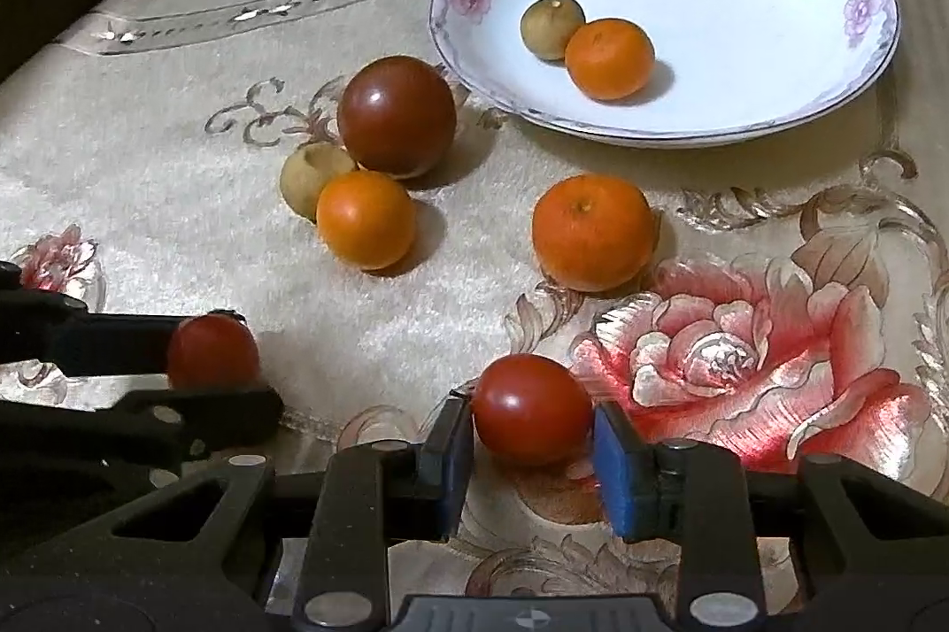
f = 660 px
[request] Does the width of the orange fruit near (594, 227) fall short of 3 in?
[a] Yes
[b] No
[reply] a
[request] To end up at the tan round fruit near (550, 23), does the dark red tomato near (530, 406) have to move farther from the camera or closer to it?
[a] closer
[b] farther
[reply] b
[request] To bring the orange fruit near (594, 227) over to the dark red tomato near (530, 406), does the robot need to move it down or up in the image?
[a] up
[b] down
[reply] b
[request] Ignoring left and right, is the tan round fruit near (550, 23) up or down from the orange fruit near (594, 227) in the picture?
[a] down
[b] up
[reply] b
